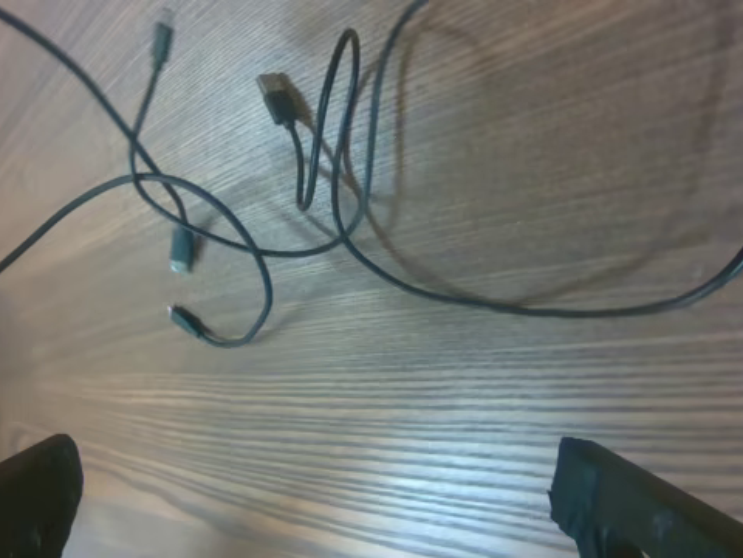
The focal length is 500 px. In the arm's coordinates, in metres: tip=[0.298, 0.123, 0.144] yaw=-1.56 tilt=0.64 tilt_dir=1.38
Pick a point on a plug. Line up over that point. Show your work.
Plug: at (273, 82)
Spot straight below the gripper: (539, 271)
Error right in the image ≈ -0.150 m
Error up in the image ≈ 0.080 m
Image right, in the arm's axes = (cos(yaw), sin(yaw)) = (cos(-1.56), sin(-1.56)) = (0.011, -1.000)
Image up, in the arm's axes = (-sin(yaw), cos(yaw)) = (1.000, 0.011)
Move = error right · image right + error up · image up = -0.150 · (0.011, -1.000) + 0.080 · (1.000, 0.011) = (0.078, 0.151) m
New position = tip + move = (0.298, 0.123) + (0.078, 0.151) = (0.376, 0.274) m
Length of the move = √(0.078² + 0.151²) = 0.170 m
Lined up already (within 0.02 m)? 0.170 ≥ 0.02, so no
